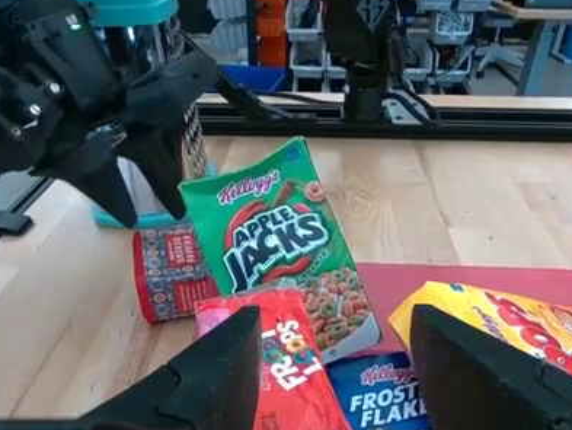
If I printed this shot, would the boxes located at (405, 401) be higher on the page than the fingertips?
No.

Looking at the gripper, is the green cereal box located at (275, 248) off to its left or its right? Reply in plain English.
Compared with the jaws, the green cereal box located at (275, 248) is off to the left.

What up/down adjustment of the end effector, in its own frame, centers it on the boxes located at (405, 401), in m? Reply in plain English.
The gripper-frame vertical offset from the gripper line to the boxes located at (405, 401) comes out to 0.105 metres down.

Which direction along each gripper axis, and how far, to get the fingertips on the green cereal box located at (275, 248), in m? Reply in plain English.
Using the gripper's own axes, the move from the fingertips to the green cereal box located at (275, 248) is 0.018 metres to the left, 0.035 metres down and 0.138 metres forward.

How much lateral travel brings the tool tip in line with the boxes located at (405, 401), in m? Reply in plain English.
Measured sideways from the fingers, the position of the boxes located at (405, 401) is 0.049 metres to the right.

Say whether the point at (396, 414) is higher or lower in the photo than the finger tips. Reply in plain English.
In the photo, the point at (396, 414) appears lower than the finger tips.

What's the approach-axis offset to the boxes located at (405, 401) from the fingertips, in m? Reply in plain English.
Counting only the direction the gripper points, the boxes located at (405, 401) are ahead of the jaw tips by 0.103 metres.

